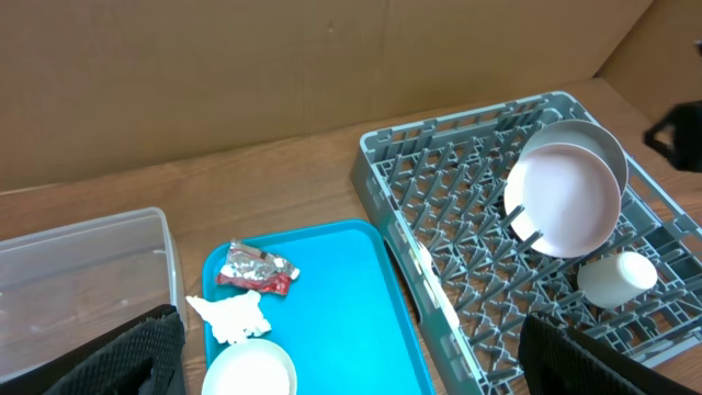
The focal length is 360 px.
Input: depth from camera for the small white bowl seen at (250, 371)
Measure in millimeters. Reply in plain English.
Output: From the viewpoint of this photo, the small white bowl seen at (250, 371) is 496 millimeters away.
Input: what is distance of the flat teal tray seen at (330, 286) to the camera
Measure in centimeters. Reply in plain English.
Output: Measured from the camera, the flat teal tray seen at (330, 286) is 58.7 centimeters away.
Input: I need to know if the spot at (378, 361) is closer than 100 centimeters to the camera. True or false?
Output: true
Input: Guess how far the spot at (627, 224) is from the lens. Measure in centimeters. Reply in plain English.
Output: Looking through the camera, the spot at (627, 224) is about 68.6 centimeters away.
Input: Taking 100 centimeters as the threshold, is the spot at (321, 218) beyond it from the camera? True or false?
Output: false
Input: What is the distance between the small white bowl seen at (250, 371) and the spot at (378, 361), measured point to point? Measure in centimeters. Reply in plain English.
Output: The distance separating the small white bowl seen at (250, 371) and the spot at (378, 361) is roughly 18.5 centimeters.
